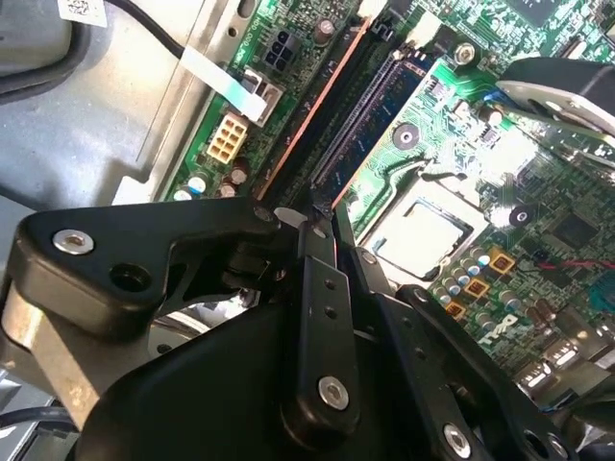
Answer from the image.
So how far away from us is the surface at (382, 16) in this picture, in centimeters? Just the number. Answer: 13.4
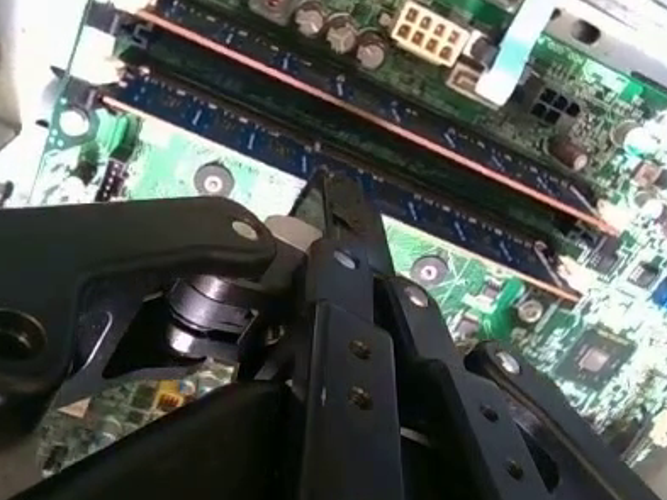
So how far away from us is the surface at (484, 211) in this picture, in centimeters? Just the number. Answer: 20.5
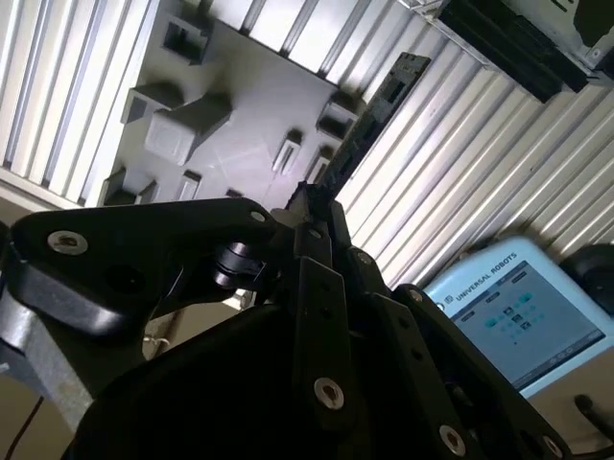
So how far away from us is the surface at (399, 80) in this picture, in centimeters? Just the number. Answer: 14.4
